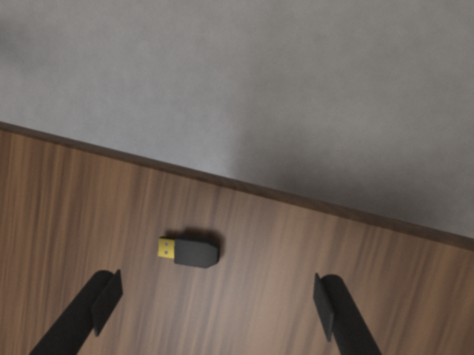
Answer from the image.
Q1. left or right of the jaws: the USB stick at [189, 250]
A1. Left

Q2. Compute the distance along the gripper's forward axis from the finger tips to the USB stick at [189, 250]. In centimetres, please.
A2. About 4.7cm

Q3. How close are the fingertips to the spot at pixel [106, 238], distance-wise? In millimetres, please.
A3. About 110mm

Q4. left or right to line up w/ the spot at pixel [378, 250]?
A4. Right

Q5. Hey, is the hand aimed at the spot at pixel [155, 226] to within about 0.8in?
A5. No

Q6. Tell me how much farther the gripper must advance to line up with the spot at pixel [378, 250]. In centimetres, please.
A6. About 3.3cm

